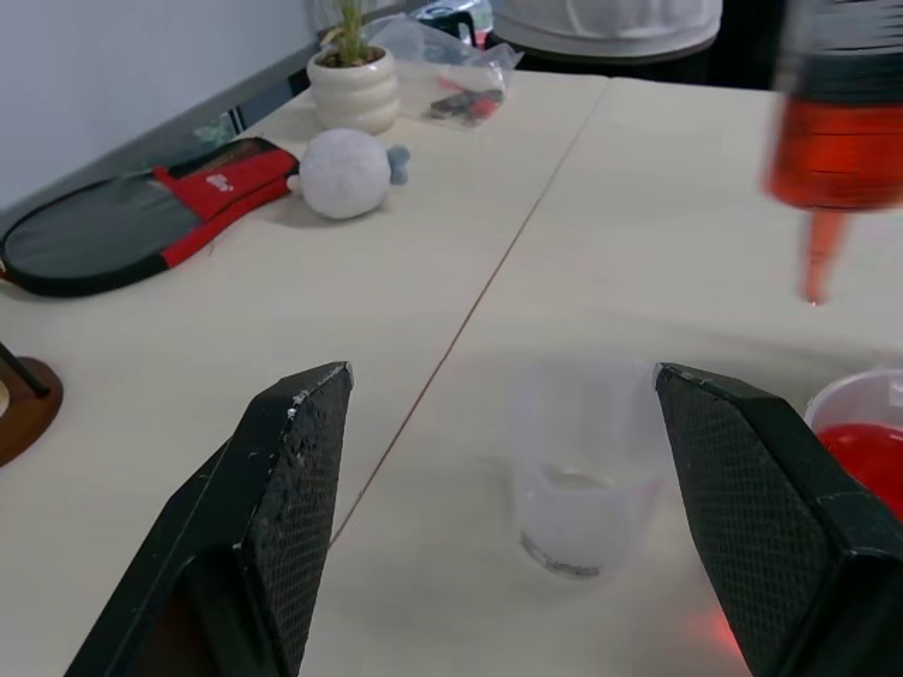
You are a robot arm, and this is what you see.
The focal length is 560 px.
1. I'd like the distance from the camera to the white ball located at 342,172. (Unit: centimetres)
46 centimetres
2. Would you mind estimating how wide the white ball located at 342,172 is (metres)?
0.08 metres
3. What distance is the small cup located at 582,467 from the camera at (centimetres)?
30 centimetres
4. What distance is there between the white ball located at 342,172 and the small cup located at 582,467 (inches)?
12 inches
